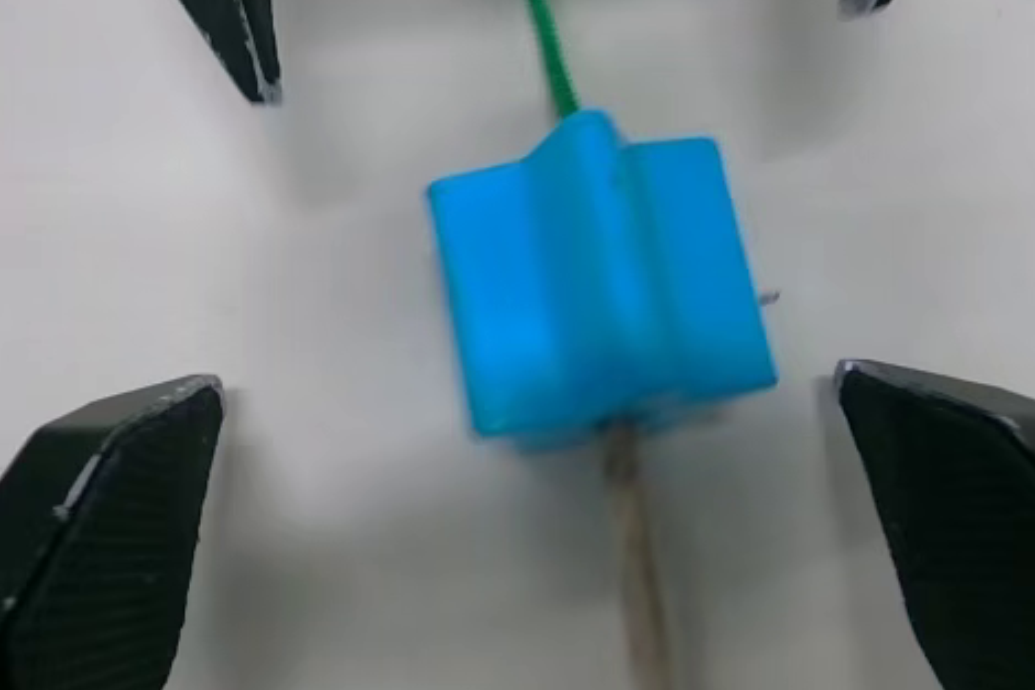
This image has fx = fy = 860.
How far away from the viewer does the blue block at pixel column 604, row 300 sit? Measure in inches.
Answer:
3.3
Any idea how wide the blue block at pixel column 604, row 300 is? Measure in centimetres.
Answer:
3.2
